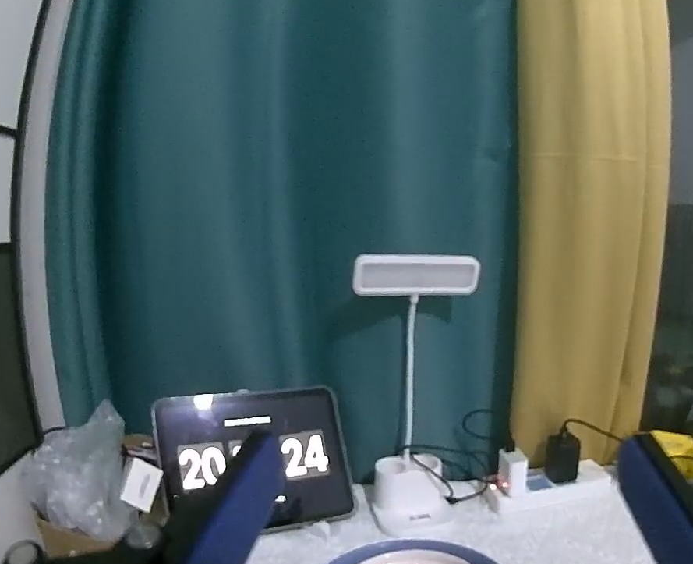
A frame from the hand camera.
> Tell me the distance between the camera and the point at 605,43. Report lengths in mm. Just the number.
513
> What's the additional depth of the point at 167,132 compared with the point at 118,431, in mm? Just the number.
81
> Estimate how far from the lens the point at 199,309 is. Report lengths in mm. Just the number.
636
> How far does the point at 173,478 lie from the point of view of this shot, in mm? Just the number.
533
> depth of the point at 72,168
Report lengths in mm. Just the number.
546
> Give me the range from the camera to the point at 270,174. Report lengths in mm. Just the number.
637
